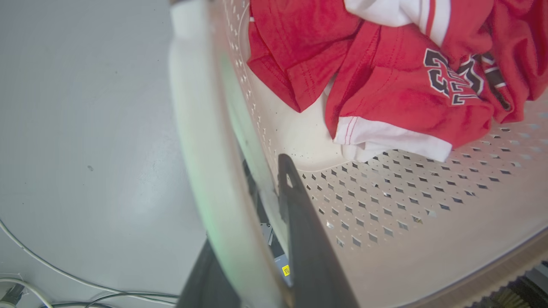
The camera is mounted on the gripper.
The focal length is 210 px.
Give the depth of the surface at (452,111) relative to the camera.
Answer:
20 centimeters from the camera.
